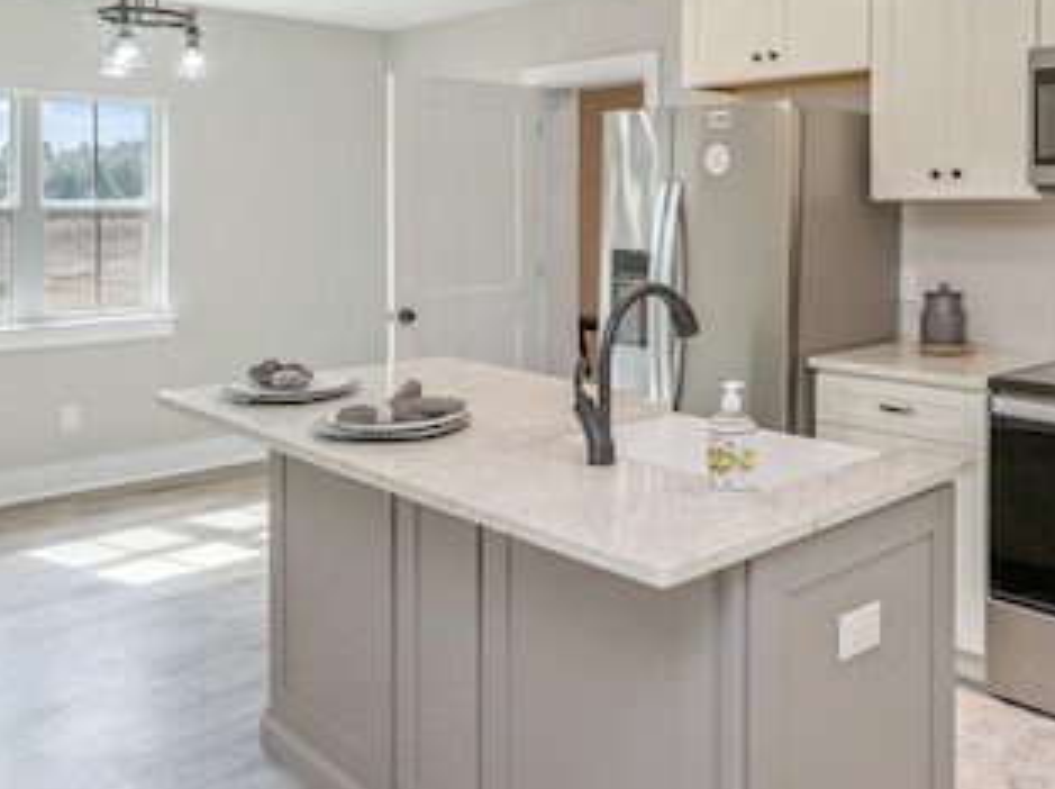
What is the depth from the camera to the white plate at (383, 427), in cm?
223.8
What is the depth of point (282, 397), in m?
2.60
